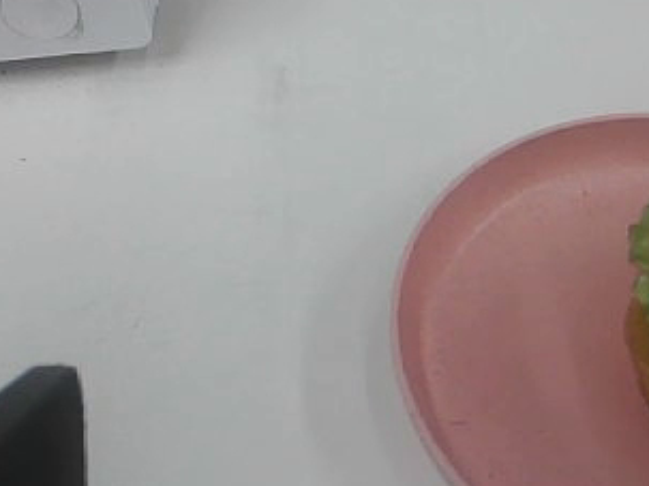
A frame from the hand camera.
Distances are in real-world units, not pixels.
Straight-line distance, pixel (x=307, y=272) to pixel (x=146, y=285): 67 millimetres.
The distance from the camera to pixel (x=200, y=3) comes out to 561 millimetres.
Seen from the camera, pixel (x=146, y=285) lies at a depth of 453 millimetres.
